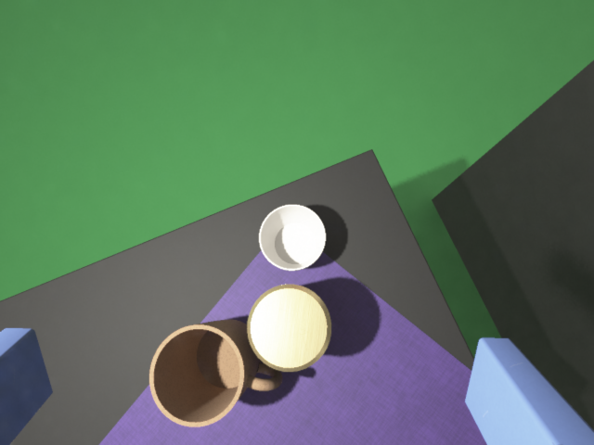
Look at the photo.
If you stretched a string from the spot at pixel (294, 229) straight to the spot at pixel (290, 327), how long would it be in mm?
about 148mm
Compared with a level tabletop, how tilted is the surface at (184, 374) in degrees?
about 89°
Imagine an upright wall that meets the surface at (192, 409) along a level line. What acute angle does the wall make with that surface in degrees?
about 0°
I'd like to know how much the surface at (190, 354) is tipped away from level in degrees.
about 88°
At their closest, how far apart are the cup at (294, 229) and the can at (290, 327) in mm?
about 16mm
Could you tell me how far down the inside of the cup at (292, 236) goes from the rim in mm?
about 50mm
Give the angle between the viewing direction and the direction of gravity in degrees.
about 12°
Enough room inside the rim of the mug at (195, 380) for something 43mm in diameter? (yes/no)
yes
